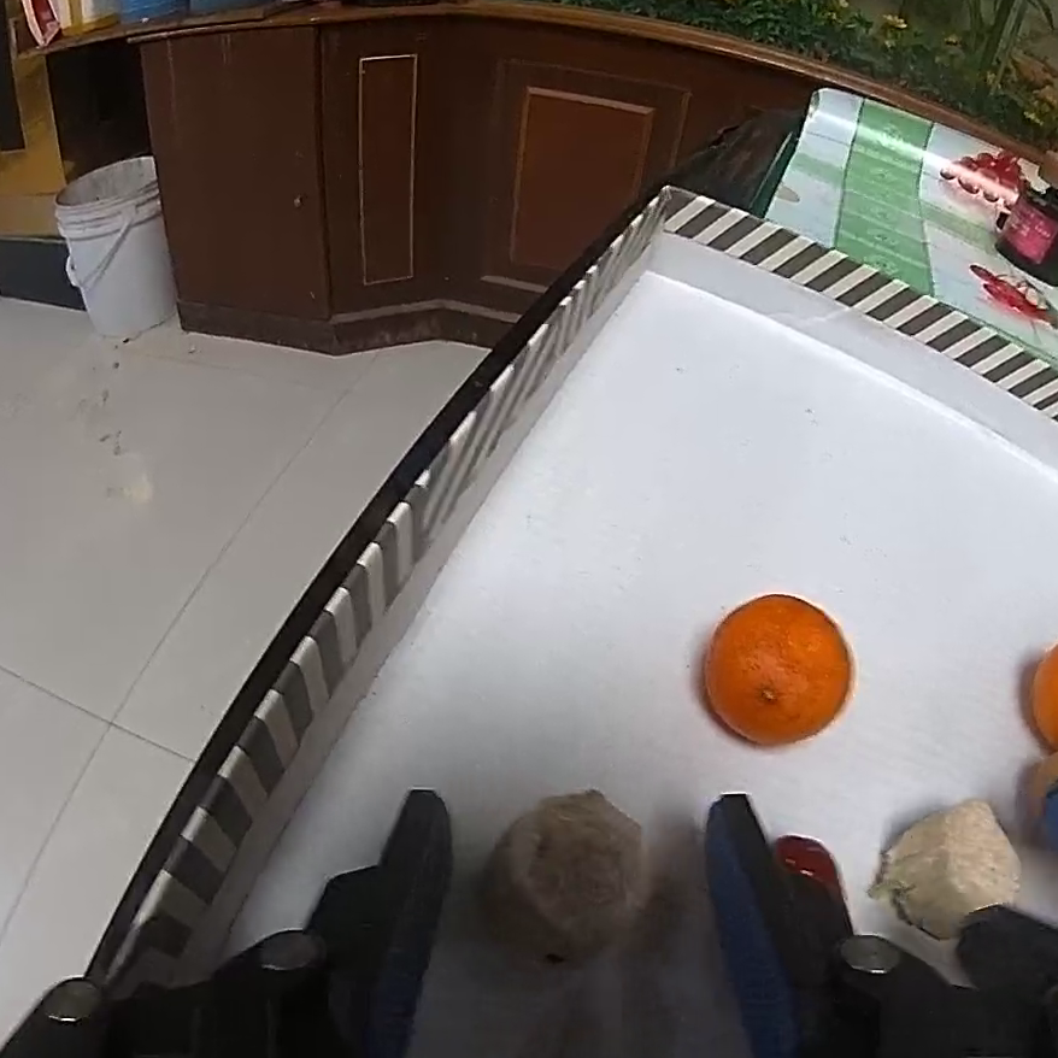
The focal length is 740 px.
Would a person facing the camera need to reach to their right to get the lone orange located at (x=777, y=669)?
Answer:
no
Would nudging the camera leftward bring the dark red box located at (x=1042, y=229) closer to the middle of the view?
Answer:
no
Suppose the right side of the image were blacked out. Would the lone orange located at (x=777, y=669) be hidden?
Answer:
yes
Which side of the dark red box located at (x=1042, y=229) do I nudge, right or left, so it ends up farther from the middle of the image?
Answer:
left
